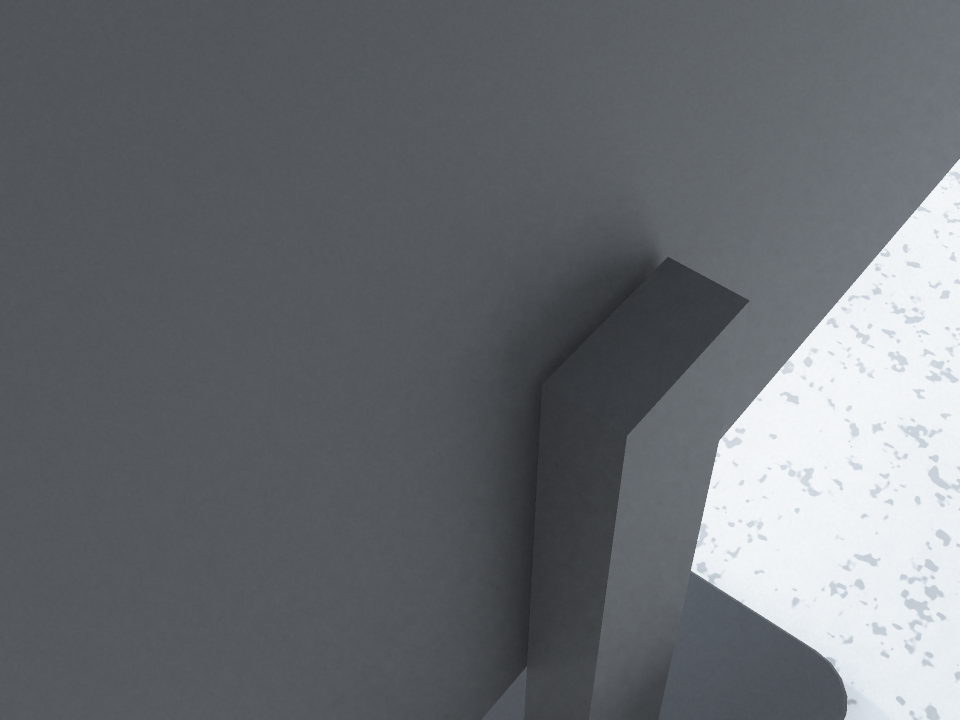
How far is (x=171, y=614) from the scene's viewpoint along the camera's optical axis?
0.253 metres

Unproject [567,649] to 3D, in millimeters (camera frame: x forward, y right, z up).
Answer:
(424, 26, -87)

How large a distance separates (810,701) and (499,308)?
0.342 meters

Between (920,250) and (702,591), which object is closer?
(702,591)

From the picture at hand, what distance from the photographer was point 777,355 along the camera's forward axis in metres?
0.523

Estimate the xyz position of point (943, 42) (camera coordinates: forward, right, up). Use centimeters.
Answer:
(49.4, 16.3, 11.2)

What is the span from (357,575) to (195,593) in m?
0.060

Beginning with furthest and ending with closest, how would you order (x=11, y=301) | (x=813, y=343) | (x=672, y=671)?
(x=813, y=343), (x=672, y=671), (x=11, y=301)

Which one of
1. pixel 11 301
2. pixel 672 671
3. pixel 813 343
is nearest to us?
pixel 11 301

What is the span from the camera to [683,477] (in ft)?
1.286

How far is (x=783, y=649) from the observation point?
23.42 inches

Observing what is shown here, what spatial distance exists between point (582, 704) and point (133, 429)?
26.1cm

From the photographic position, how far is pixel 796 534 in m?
0.643

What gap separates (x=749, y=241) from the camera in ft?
1.393

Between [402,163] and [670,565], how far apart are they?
0.740ft

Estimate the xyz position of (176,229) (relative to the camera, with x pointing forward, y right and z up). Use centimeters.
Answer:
(20.0, -4.3, 1.9)

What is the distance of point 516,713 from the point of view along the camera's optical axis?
576mm

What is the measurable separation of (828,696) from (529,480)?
0.884 ft

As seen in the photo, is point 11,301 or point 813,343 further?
point 813,343

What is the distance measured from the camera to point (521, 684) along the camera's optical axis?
0.584 metres

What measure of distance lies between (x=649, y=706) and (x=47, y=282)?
378 mm

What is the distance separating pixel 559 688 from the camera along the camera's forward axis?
0.446m
